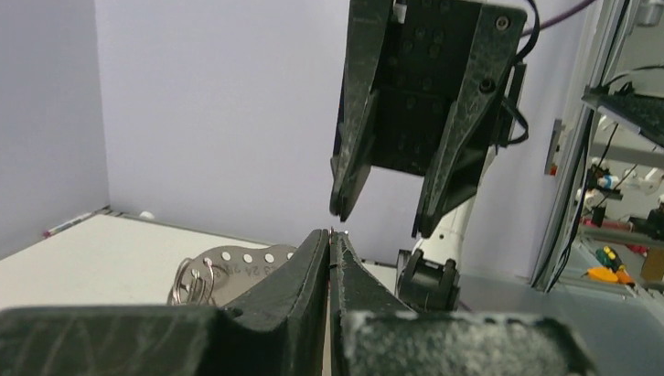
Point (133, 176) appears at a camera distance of 98.5 cm.
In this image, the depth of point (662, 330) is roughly 71.1 cm.
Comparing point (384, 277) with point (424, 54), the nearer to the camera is point (424, 54).
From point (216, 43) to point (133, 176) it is 39.5 cm.
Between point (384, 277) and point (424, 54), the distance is 64.4 cm.
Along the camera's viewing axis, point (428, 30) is 21.4 cm out.
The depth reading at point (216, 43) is 84.7 cm.
